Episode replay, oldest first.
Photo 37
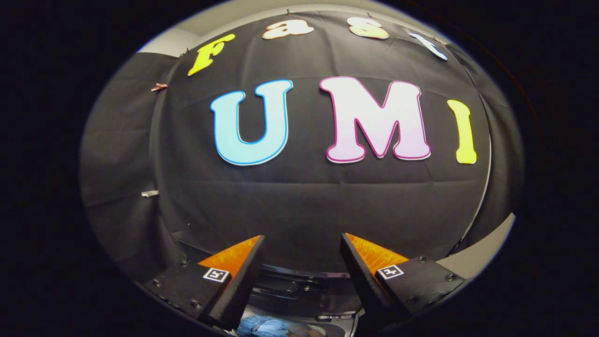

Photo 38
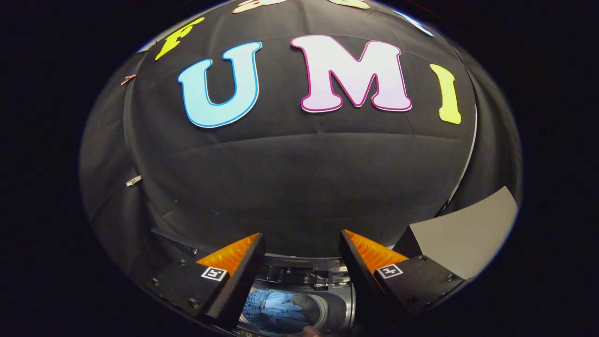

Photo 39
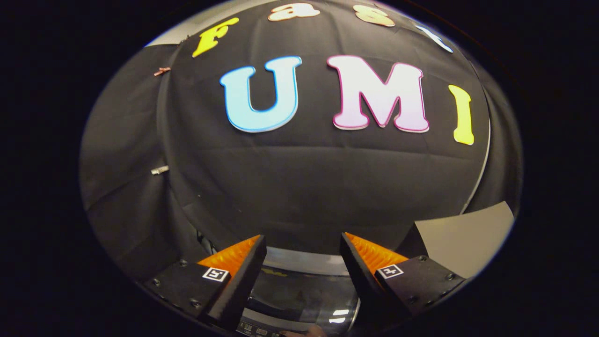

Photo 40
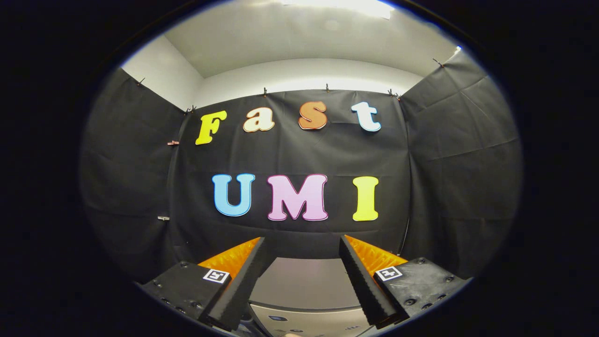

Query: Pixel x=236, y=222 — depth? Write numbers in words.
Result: Ninety-four centimetres.
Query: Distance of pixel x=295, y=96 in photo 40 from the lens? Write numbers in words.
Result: One hundred eight centimetres.
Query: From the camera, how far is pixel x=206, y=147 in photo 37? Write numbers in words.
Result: Fifty-four centimetres.
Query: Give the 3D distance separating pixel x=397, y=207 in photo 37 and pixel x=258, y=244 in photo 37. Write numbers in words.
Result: Fifty-one centimetres.
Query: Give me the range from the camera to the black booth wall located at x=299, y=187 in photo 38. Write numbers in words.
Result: Fifty-eight centimetres.
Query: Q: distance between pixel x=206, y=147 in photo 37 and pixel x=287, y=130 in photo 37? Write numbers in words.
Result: Thirty-six centimetres.
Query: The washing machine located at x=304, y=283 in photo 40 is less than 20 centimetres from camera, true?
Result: No.
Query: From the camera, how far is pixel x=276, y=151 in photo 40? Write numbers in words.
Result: One hundred one centimetres.
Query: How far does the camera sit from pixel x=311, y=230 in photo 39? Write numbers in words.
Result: Seventy-six centimetres.
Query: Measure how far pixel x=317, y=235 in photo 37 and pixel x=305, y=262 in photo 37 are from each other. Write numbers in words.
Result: Nineteen centimetres.
